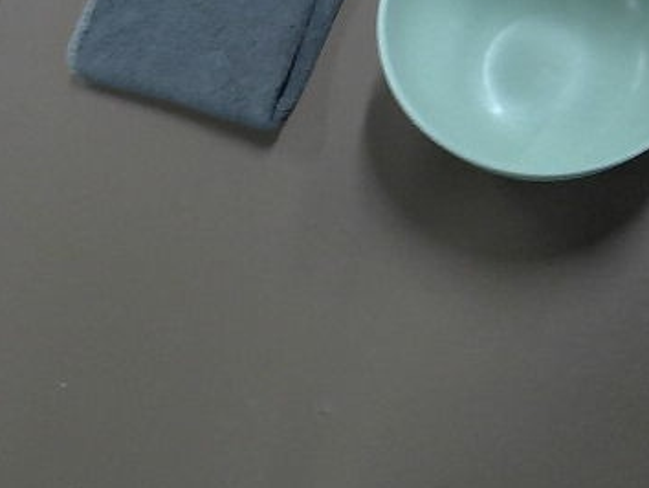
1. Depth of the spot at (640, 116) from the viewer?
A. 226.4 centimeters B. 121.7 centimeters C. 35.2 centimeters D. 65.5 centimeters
C. 35.2 centimeters
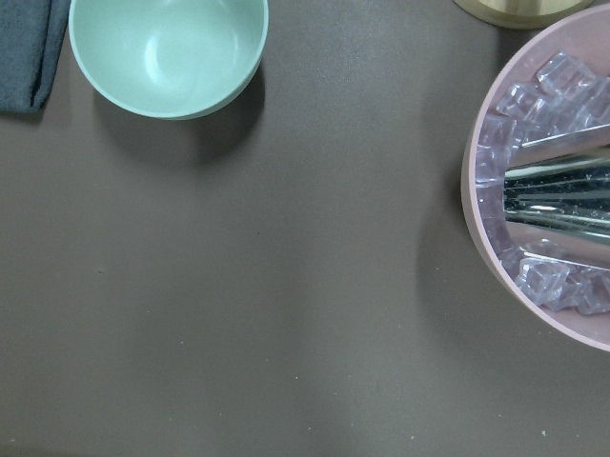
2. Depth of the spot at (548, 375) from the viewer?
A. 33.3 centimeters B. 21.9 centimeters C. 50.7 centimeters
A. 33.3 centimeters
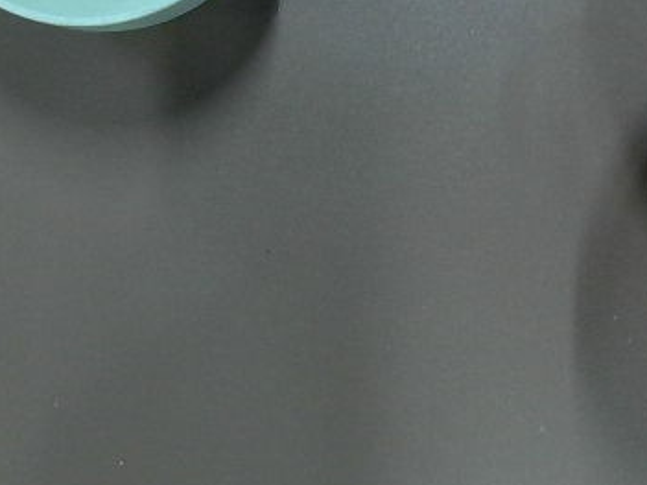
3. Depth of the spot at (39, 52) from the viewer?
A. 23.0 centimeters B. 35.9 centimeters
B. 35.9 centimeters
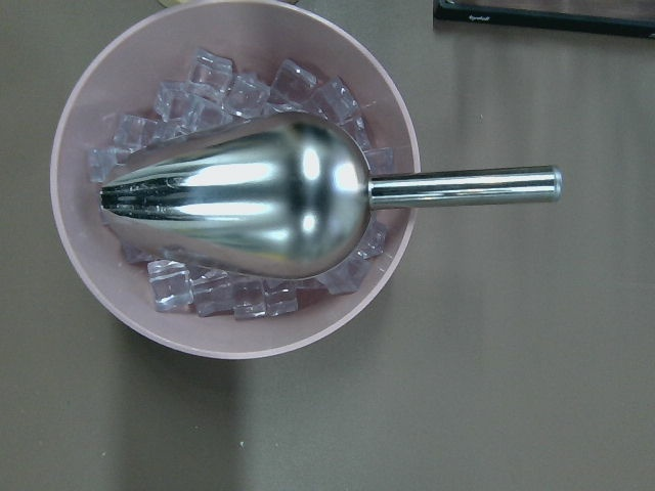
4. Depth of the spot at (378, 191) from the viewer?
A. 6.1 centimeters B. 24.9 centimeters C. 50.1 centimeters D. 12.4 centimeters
B. 24.9 centimeters
